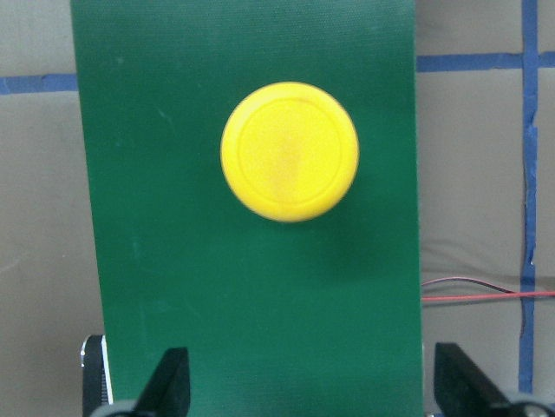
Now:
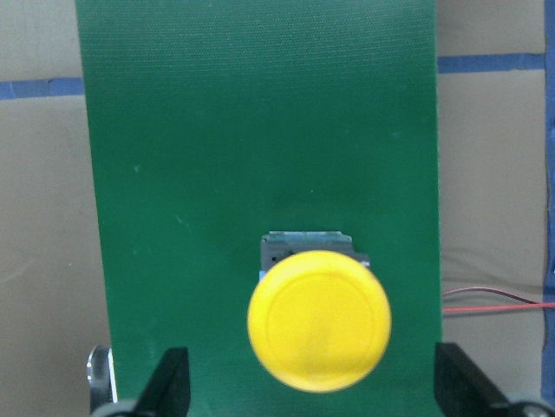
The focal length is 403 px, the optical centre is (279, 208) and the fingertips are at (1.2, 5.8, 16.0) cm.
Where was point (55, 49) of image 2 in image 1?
[49, 46]
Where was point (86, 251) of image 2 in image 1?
[79, 243]
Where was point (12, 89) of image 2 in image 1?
[6, 84]
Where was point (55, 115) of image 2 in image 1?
[49, 110]
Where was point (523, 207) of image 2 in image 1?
[501, 200]
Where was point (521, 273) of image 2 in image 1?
[499, 263]
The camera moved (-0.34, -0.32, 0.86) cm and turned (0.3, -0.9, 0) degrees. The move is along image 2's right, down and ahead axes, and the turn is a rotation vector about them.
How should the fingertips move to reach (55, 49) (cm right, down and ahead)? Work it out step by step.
In image 1: (49, 46)
Lens distortion: small
With the camera's turn undone = (49, 46) rotated by (-0.3, 0.9, 0) degrees = (58, 50)
Shift in x = 58 - 55 = 3 px, too small to triangulate
Depth ~ 23.7 cm
Right of the camera = (x - centre x) * depth / focal length = (55 - 279) * 23.7 / 403 = -13.2 cm
Down from the camera = (y - centre y) * depth / focal length = (49 - 208) * 23.7 / 403 = -9.4 cm
Offset = (right, down, depth) - fingertips = (-13.2, -9.4, 23.7) - (1.2, 5.8, 16.0) = (-14.4, -15.2, 7.7) cm
Between the fingers? no
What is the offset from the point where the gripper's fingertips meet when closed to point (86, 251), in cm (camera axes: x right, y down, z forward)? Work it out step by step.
In image 1: (79, 243)
Lens distortion: small
With the camera's turn undone = (79, 243) rotated by (-0.3, 0.9, 0) degrees = (87, 245)
Shift in y = 245 - 251 = -6 px, too small to triangulate
Depth ~ 25.0 cm
Right of the camera = (x - centre x) * depth / focal length = (86 - 279) * 25.0 / 403 = -12.0 cm
Down from the camera = (y - centre y) * depth / focal length = (251 - 208) * 25.0 / 403 = 2.7 cm
Offset = (right, down, depth) - fingertips = (-12.0, 2.7, 25.0) - (1.2, 5.8, 16.0) = (-13.2, -3.1, 9.0) cm
Between the fingers? no
